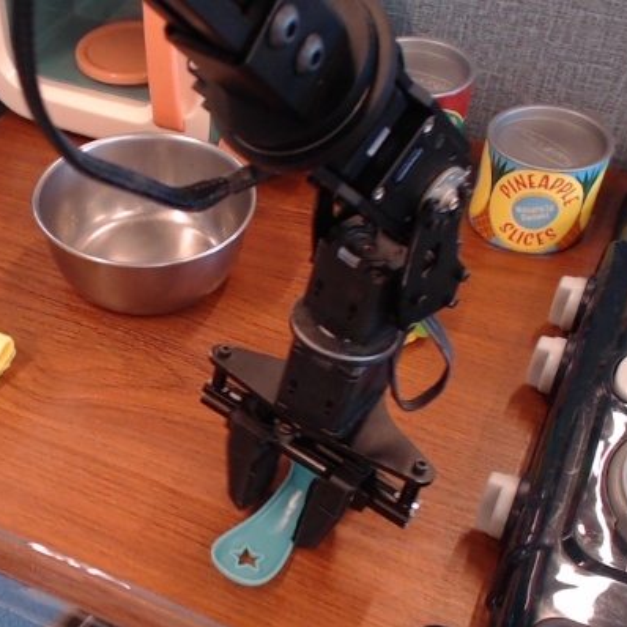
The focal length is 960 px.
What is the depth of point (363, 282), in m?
0.322
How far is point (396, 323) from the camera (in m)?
0.334
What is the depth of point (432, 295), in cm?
33.1
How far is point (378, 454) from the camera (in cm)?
36.4
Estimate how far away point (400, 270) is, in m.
0.321
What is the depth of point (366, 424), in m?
0.376
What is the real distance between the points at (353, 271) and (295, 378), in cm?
5.6
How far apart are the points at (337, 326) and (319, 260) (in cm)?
2.4
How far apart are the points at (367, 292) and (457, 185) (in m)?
0.045
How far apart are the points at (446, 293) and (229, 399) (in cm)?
10.4
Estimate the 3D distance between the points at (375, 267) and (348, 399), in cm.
5.9
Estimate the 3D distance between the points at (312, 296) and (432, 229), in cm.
5.6
